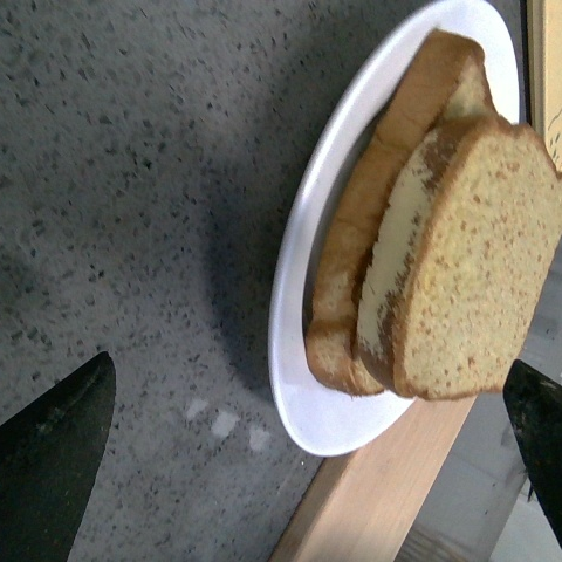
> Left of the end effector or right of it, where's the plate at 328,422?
From what I can see, right.
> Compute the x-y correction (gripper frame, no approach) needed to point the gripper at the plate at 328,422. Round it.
The gripper should go 2 cm right and 8 cm down.
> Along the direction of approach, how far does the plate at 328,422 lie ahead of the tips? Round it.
Around 7 cm to go.
